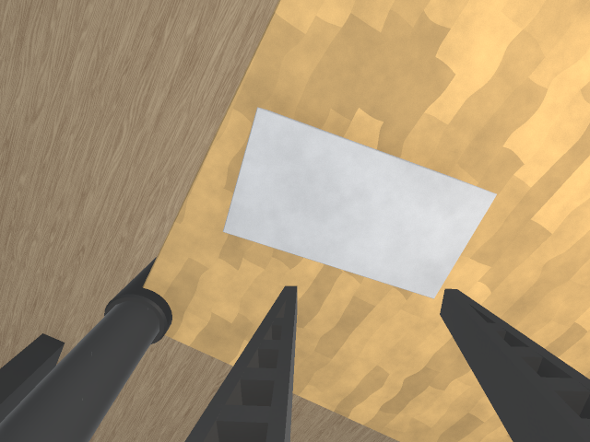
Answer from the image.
<question>How far into the scene is the box at pixel (351, 205), counting from the camera (mm)? Don't use digits.</question>
<answer>Two hundred eighty-one millimetres</answer>
<question>Straight-line distance, the spot at (286, 72) to the box at pixel (351, 205) (mm)? Don't use digits.</question>
<answer>One hundred sixty-six millimetres</answer>
<question>quick q: the spot at (49, 136) under 2000 millimetres from the cam? Write 1 for yes and 0 for no.</question>
<answer>1</answer>
<question>How far off is the spot at (286, 72) from whoever took this picture (mm)? Don't use digits.</question>
<answer>Three hundred fourteen millimetres</answer>
<question>Estimate how far from the lens the spot at (430, 350) is. (in mm) Don't use digits.</question>
<answer>Four hundred forty millimetres</answer>
<question>Between the spot at (289, 78) and the spot at (75, 37), what's closest to the camera?</question>
<answer>The spot at (289, 78)</answer>
<question>Can you tell if the spot at (195, 134) is closer to the camera than the spot at (24, 366)? Write 1 for yes and 0 for no.</question>
<answer>1</answer>
